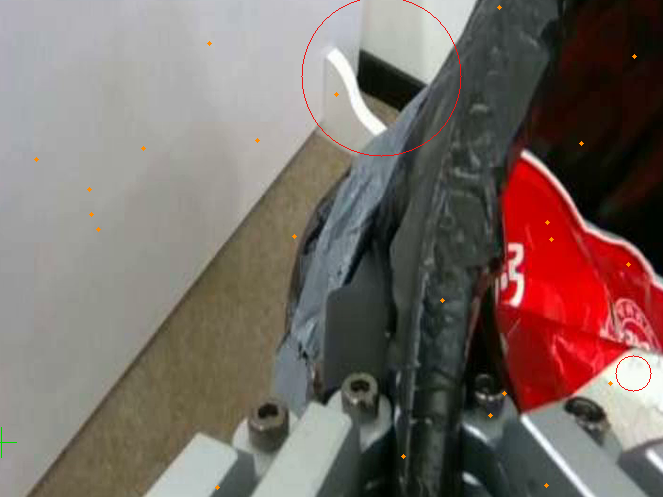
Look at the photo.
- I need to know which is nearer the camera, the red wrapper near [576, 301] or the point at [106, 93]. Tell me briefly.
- The nearer one is the red wrapper near [576, 301].
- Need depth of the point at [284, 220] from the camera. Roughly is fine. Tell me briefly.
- 620mm or so.
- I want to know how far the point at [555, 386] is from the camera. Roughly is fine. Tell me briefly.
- Looks like 133mm.
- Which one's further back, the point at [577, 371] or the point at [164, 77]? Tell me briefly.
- Farther: the point at [164, 77]
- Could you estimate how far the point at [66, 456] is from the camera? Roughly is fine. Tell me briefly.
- About 450mm from the camera.
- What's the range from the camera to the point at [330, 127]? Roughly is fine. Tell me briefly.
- Approximately 689mm.
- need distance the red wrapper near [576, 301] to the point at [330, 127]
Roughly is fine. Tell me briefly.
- About 567mm, straight-line.
